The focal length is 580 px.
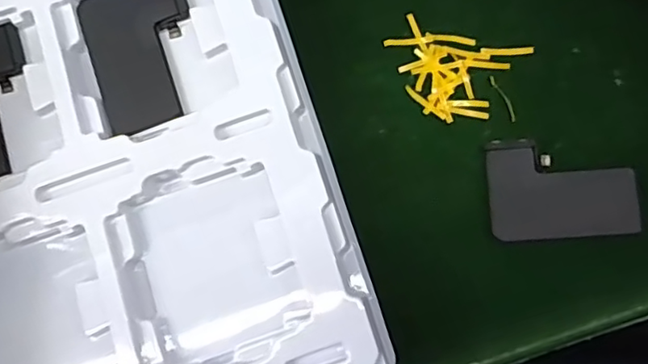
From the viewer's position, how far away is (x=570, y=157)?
0.309 metres

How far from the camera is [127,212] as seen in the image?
0.306 metres

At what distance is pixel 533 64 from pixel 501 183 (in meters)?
0.074

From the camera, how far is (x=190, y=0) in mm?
321

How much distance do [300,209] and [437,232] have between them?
0.263 feet

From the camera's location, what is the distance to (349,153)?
1.092 ft

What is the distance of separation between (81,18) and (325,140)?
14.6cm

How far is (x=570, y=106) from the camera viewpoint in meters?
0.316

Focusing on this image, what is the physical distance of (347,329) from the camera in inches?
10.67

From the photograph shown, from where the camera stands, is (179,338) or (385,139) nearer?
(179,338)

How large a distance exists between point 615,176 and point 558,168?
3.1cm

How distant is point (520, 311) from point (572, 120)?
111 millimetres

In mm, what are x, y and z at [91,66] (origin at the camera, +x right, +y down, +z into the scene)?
(-123, -62, 326)

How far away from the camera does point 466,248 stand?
0.308 metres

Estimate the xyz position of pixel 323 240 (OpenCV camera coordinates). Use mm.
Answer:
(0, 28, 280)

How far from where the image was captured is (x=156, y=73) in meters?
0.317

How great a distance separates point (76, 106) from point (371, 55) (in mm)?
160

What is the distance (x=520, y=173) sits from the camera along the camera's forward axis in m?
0.310

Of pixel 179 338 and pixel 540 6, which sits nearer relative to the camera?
pixel 179 338

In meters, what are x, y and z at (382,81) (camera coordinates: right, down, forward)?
(0.034, -0.059, 0.336)
